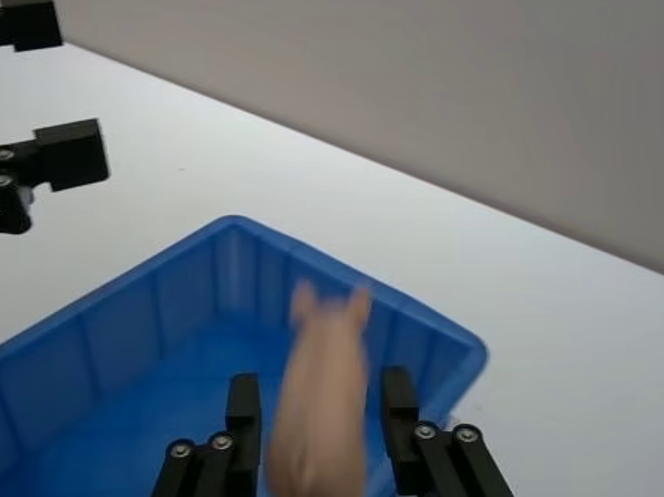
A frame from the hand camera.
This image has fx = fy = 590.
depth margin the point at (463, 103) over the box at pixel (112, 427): 19cm
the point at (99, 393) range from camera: 31cm
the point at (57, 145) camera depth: 16cm
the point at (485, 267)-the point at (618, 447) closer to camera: The point at (618, 447)
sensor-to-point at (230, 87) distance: 65cm
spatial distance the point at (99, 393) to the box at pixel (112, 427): 2cm
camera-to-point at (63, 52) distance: 73cm
